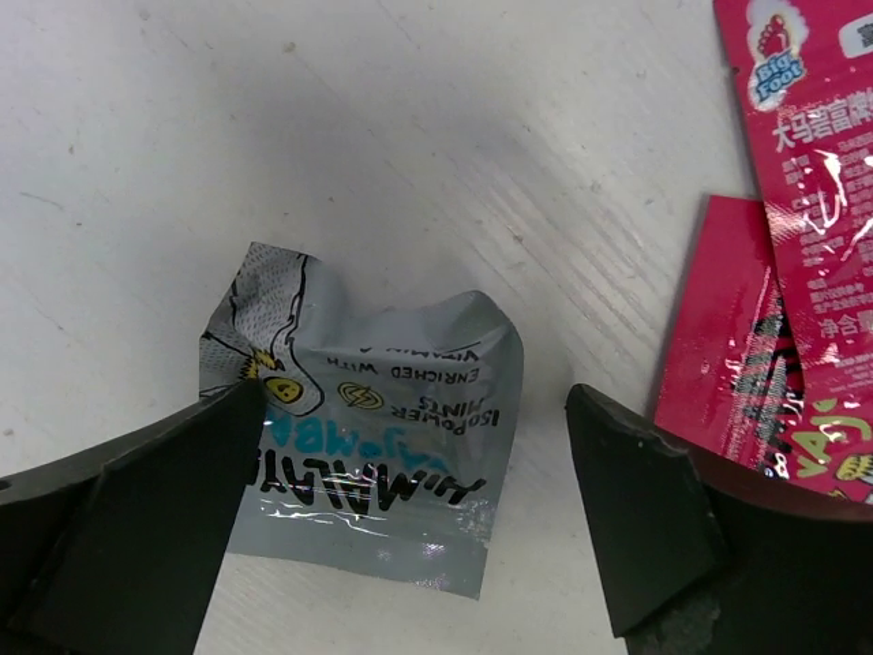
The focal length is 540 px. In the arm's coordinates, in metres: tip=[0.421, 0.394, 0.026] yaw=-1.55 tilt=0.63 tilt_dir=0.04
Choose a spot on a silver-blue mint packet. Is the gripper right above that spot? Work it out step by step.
Silver-blue mint packet: at (377, 437)
Spot straight below the gripper: (414, 394)
Gap right in the image ≈ -0.010 m
Gap up in the image ≈ -0.012 m
Image right, in the arm's axes = (cos(yaw), sin(yaw)) = (cos(-1.55), sin(-1.55)) = (0.021, -1.000)
Image up, in the arm's axes = (-sin(yaw), cos(yaw)) = (1.000, 0.021)
Move = gap right × image right + gap up × image up = -0.010 × (0.021, -1.000) + (-0.012) × (1.000, 0.021) = (-0.012, 0.010) m
Goal = tip + move = (0.421, 0.394) + (-0.012, 0.010) = (0.409, 0.404) m
Distance to move = √((-0.012)² + 0.010²) = 0.016 m
Lined up (within 0.02 m)? 0.016 < 0.02, so yes
